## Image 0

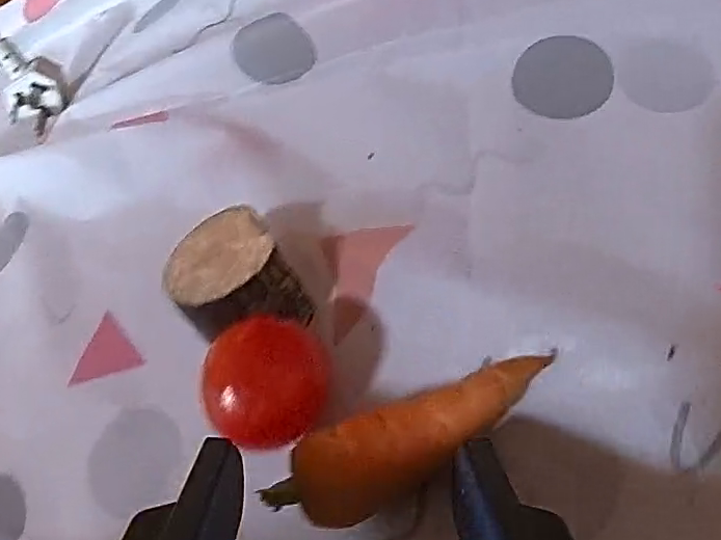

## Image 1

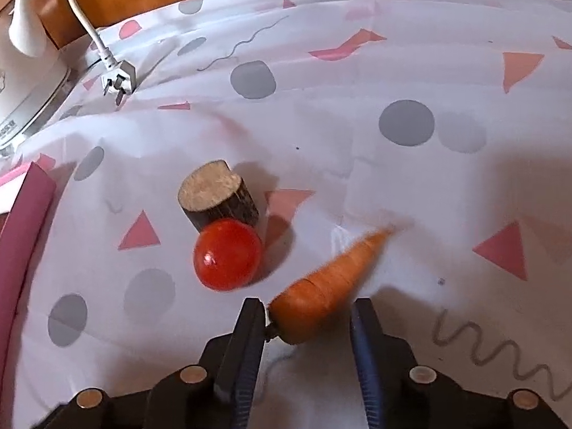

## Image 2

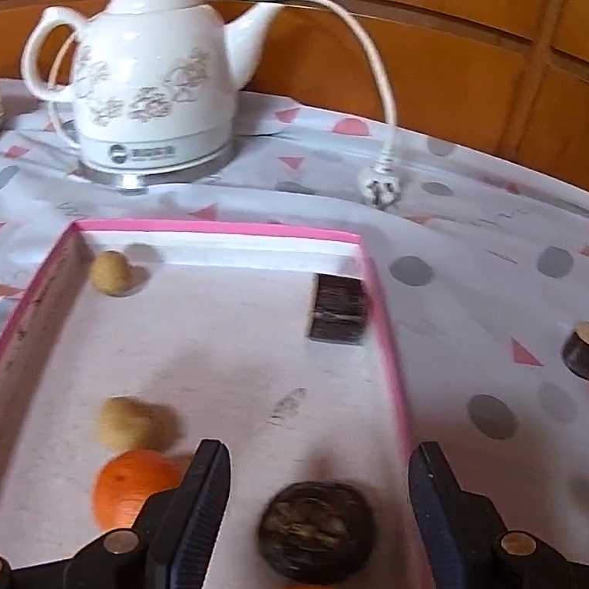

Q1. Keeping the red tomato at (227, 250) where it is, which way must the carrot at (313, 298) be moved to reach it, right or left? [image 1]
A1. Left

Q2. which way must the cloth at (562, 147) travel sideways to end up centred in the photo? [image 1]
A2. Left

